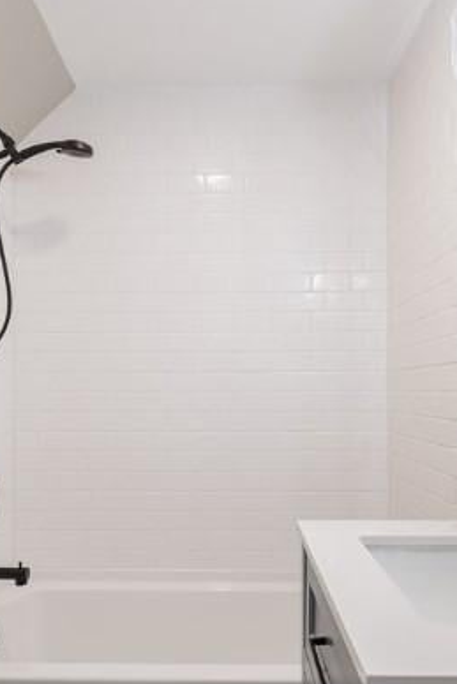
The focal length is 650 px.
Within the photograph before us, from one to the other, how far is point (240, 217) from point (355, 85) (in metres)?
0.71

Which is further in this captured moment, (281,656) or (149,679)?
(281,656)

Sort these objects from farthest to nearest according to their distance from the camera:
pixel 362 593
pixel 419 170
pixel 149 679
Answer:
1. pixel 419 170
2. pixel 149 679
3. pixel 362 593

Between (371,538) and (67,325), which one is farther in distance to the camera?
(67,325)

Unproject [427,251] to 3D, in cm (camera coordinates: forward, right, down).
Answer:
(218, 66, -29)

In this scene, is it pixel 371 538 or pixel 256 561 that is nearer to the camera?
pixel 371 538

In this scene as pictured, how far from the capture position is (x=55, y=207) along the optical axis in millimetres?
2747

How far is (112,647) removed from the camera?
2.46 metres

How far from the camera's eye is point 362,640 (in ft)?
2.19

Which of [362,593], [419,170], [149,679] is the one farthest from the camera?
[419,170]

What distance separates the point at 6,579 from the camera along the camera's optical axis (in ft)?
7.39

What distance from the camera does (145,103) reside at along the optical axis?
2.77 metres

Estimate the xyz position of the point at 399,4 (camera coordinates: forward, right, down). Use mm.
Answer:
(2190, 552, -1081)

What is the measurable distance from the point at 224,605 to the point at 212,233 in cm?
149

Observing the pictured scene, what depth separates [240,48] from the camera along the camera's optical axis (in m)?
2.49

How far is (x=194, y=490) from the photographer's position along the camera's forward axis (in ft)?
8.67

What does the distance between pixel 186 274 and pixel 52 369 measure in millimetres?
679

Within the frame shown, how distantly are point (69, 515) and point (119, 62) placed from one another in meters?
1.80

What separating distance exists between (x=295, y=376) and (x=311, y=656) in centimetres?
162

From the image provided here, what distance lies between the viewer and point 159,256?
273 centimetres

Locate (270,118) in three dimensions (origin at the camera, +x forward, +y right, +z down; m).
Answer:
(2.75, 0.17, -0.91)

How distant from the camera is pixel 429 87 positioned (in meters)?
2.20

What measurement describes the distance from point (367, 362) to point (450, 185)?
0.91 meters
